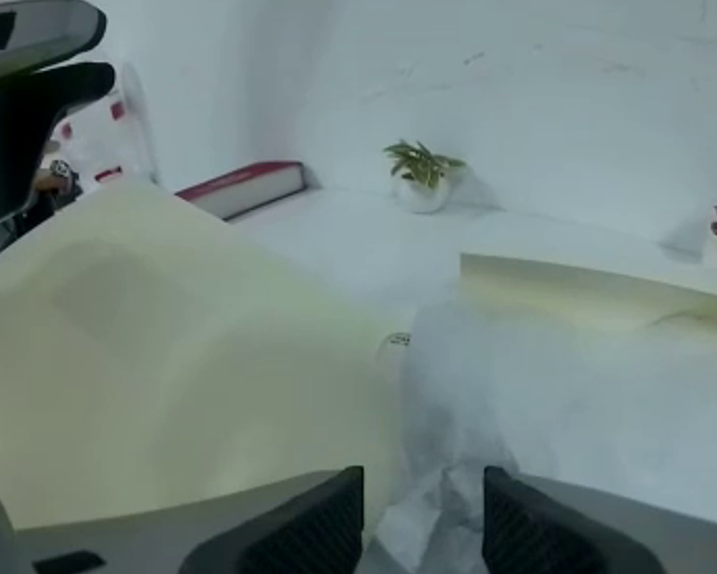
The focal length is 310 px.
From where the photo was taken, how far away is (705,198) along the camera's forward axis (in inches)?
7.26

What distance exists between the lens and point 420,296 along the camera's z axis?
237 mm

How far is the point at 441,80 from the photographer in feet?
1.07

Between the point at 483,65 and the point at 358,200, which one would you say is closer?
the point at 483,65

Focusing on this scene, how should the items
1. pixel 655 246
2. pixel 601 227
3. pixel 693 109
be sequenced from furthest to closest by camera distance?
pixel 601 227, pixel 655 246, pixel 693 109

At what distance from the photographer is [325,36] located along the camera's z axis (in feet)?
1.31

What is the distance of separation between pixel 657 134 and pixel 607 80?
7.1 cm

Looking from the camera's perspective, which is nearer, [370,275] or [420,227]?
[370,275]

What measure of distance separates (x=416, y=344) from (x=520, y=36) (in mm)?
324

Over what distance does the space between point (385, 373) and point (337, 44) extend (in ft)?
1.48

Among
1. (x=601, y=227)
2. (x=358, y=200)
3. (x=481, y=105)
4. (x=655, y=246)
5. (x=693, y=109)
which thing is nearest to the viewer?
(x=693, y=109)

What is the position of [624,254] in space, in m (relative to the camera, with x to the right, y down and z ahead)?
(0.248, -0.036, 0.229)

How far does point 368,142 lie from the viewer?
43.9cm

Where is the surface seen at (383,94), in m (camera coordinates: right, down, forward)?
(0.024, -0.255, 0.386)

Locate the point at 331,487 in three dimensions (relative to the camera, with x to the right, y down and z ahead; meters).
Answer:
(-0.011, 0.066, 0.093)

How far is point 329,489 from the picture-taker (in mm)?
92

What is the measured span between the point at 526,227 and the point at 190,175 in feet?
3.13

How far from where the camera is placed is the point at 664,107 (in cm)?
18.3

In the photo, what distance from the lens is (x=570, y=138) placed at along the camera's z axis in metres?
0.26

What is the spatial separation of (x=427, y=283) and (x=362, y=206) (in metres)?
0.21

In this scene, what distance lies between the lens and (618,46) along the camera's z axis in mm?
189

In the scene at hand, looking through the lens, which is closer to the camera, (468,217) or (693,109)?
(693,109)

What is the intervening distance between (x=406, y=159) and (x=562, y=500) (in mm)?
334
